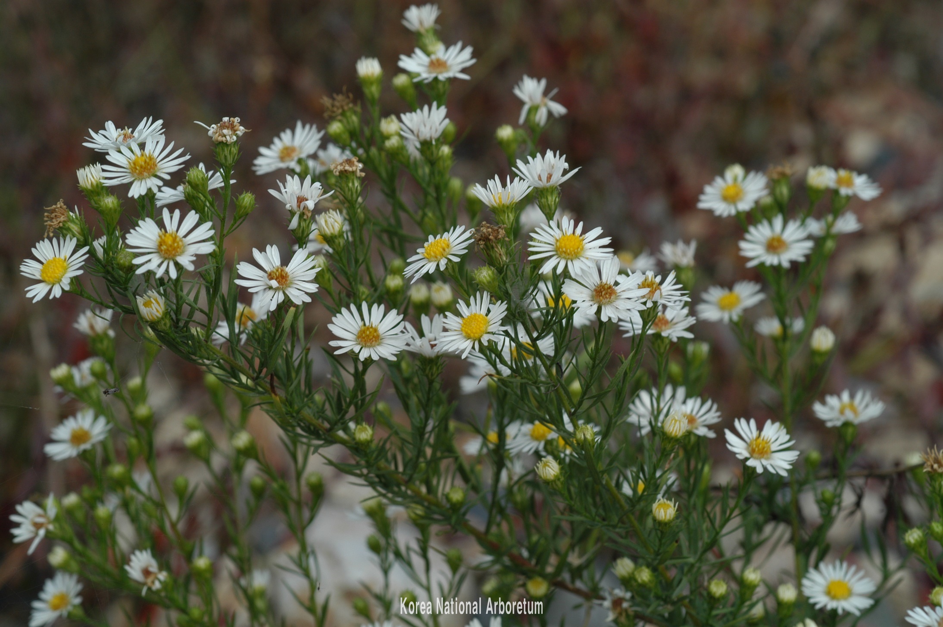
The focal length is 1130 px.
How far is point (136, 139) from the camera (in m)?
0.236
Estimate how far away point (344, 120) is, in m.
0.284
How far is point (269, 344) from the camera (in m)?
0.234
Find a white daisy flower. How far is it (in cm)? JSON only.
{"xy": [170, 243], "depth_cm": 21.8}
